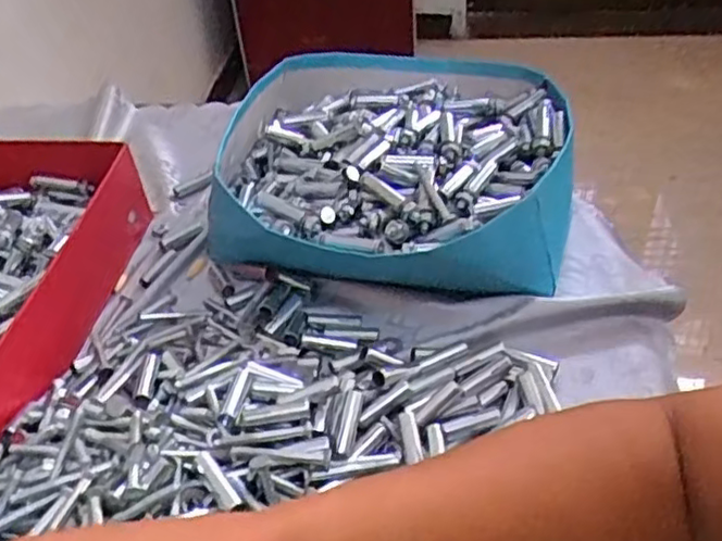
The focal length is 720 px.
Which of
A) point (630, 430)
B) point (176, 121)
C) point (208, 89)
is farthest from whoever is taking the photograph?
point (208, 89)

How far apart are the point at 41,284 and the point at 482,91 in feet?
1.339

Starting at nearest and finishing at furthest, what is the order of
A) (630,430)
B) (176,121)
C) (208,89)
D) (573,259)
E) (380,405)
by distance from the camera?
(630,430) → (380,405) → (573,259) → (176,121) → (208,89)

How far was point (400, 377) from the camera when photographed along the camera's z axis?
0.448m

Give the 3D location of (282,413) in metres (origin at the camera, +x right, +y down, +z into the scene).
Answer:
(-0.047, 0.084, 0.423)

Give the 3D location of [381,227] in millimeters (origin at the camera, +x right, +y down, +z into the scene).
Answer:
(14, -30, 500)

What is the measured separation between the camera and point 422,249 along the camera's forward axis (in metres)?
0.484

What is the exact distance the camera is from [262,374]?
0.450m

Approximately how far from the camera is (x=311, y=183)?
0.539 metres

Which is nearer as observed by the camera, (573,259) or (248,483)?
(248,483)

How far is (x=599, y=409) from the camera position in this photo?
352 mm

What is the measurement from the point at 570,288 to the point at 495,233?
0.104m

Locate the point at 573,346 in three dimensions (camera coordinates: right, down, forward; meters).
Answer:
(0.151, 0.054, 0.509)

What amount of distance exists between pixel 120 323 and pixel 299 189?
0.167 m

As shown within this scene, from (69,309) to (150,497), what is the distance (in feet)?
0.682

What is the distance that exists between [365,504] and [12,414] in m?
0.279

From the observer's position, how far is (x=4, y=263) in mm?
524

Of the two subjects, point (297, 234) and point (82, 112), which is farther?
point (82, 112)

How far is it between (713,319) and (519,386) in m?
1.306

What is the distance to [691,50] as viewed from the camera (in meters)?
2.141

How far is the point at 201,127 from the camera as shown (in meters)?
0.781

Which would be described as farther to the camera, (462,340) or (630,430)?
(462,340)

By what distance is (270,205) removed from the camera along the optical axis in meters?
0.511
